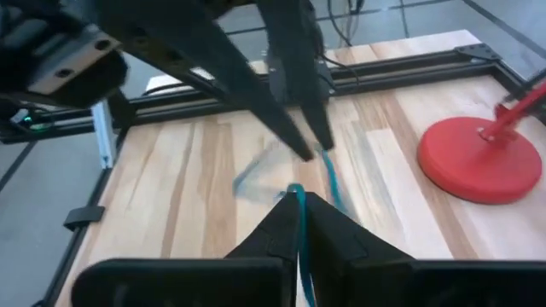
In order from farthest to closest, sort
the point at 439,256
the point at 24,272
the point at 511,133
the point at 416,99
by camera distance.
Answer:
1. the point at 416,99
2. the point at 24,272
3. the point at 511,133
4. the point at 439,256

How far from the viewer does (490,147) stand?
1.258 ft

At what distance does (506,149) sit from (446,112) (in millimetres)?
125

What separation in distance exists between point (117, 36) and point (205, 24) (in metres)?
0.030

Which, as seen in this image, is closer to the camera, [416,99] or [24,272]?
[24,272]

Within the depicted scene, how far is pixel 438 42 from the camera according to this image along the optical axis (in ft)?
2.048

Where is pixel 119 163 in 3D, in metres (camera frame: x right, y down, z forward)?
(-0.283, 0.015, 0.504)

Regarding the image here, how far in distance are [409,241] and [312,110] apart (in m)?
0.321

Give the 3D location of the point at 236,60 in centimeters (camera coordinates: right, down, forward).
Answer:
(-1.2, -3.0, 8.7)

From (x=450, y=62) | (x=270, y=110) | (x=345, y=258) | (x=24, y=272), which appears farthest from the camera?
(x=450, y=62)

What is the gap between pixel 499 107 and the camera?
1.122ft

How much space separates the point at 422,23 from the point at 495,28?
1.788 ft

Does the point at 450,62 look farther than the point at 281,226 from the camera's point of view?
Yes

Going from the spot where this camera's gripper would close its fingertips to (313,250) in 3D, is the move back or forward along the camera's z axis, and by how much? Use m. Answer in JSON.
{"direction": "back", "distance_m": 0.022}

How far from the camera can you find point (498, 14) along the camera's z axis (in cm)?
238.6

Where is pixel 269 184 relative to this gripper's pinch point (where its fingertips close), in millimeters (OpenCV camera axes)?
(-19, 27, 321)

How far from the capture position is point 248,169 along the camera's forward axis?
1.493 ft

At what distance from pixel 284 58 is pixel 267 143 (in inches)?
15.81

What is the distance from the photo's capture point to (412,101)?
512 millimetres

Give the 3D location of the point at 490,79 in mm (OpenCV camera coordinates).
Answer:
(412, -144, 521)

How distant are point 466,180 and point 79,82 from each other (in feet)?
1.372

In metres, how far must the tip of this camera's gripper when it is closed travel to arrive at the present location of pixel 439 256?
0.304

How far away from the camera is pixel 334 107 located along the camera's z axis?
0.530 metres

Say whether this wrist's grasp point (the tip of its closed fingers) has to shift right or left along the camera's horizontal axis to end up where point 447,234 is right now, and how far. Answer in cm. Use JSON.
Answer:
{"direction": "right", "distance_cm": 20.5}

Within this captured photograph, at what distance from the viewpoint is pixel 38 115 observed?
600mm

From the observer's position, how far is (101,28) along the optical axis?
0.084 metres

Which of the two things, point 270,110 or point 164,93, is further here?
point 164,93
